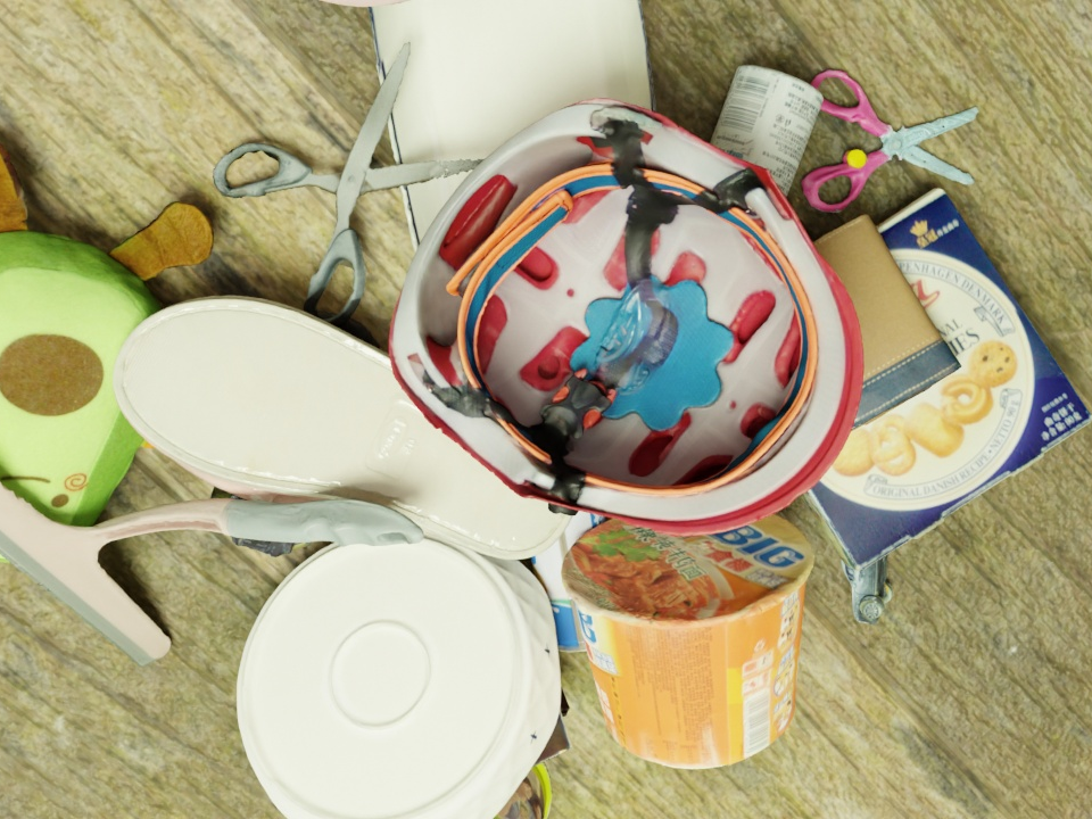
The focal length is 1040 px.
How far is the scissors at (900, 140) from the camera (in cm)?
68.8
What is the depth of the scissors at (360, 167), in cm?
62.4
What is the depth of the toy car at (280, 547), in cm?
65.7
